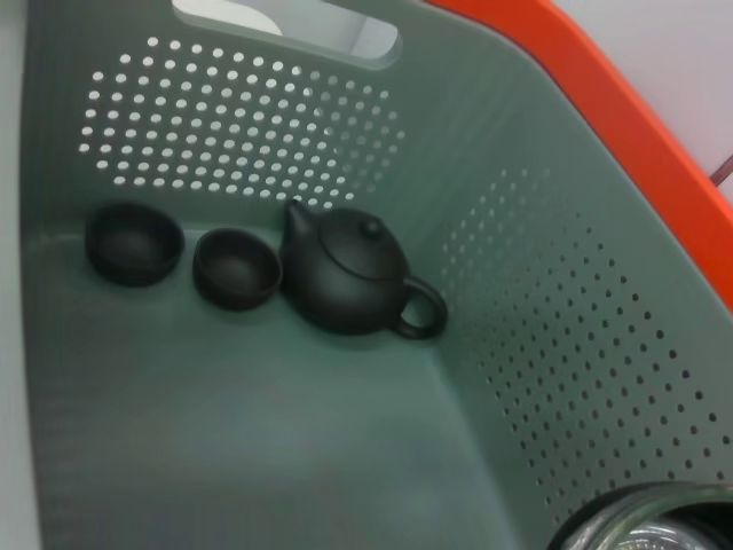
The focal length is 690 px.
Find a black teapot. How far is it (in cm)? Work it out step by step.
Position in the image: (343, 275)
Endpoints: (282, 262), (424, 282)
Size in pixels = √((424 − 282)² + (282 − 262)²) = 143 px
Real size ≈ 8.1 cm
Distance = focal length × real size / size in pixels = 690 × 8.1 / 143 = 39.1 cm
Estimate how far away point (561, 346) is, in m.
0.338
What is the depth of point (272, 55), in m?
0.334
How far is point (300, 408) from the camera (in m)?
0.350
